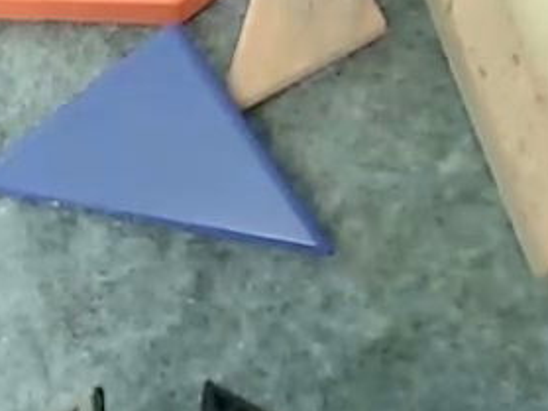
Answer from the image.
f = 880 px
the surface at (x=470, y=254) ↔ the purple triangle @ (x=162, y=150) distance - 56 millimetres
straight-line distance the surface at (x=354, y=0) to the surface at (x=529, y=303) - 61 millimetres
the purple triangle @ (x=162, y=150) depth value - 155 millimetres
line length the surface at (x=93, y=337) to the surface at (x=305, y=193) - 46 millimetres
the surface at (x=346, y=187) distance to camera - 161 millimetres
